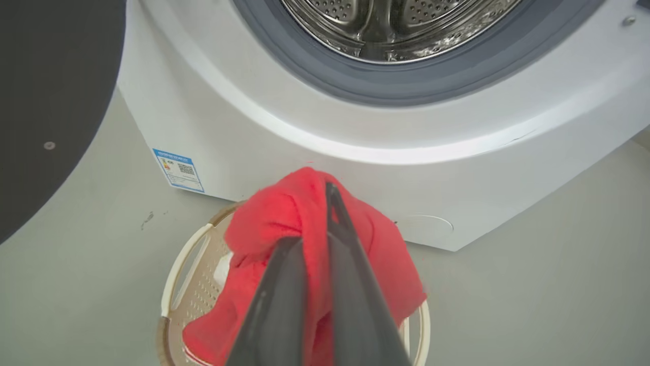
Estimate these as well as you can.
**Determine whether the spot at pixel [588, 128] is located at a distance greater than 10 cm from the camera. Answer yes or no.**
Yes.

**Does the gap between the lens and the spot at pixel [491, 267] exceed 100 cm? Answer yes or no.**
No.

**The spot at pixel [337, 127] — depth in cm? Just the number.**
33.6

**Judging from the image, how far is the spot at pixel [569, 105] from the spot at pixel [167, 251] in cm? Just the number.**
62.1

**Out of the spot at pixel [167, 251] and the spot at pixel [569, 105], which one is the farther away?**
spot at pixel [167, 251]

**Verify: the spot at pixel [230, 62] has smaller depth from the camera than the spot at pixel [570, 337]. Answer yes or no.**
Yes.

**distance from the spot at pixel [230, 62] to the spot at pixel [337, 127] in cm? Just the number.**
15.2

